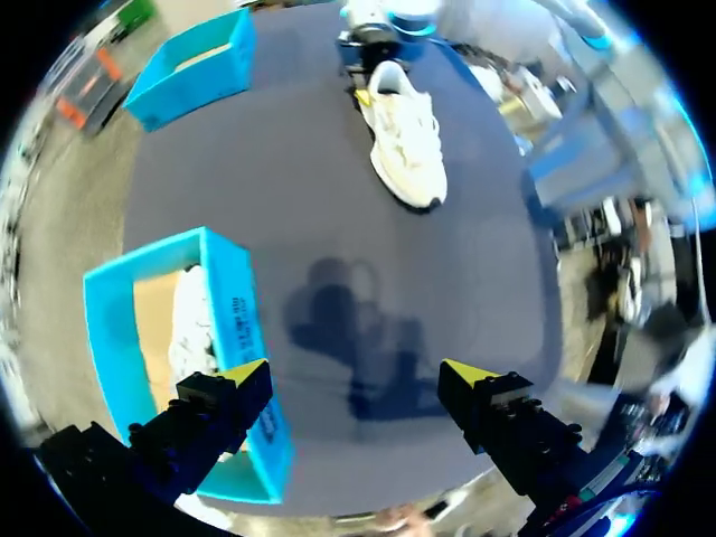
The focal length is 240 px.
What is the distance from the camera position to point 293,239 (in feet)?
1.204

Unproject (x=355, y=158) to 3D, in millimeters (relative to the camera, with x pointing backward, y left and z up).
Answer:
(-390, 2, 208)

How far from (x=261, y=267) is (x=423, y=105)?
14.60 inches

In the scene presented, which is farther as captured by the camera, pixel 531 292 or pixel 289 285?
pixel 531 292

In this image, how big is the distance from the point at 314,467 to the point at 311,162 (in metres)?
0.563

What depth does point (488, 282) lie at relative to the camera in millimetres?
391

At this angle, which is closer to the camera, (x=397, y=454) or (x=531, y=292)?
(x=397, y=454)

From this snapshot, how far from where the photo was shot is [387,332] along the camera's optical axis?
36.7 cm

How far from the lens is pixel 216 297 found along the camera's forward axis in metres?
0.223

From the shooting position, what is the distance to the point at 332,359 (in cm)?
35.5

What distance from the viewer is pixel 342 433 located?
34.3 cm

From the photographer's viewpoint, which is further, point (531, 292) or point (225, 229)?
point (531, 292)

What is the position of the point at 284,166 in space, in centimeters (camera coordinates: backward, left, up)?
(-37.8, 12.8, 19.2)

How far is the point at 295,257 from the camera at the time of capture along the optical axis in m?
0.365

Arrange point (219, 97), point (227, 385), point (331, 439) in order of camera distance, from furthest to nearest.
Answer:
point (219, 97) → point (331, 439) → point (227, 385)

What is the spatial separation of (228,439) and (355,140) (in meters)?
0.458

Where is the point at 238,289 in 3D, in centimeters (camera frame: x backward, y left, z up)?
(-29.2, 15.9, -2.1)

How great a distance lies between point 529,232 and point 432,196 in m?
0.280

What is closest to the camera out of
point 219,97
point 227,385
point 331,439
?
point 227,385

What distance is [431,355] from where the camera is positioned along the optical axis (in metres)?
0.370

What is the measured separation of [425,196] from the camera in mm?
333

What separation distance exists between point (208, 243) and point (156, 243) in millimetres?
84

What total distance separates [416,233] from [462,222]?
9.8 centimetres
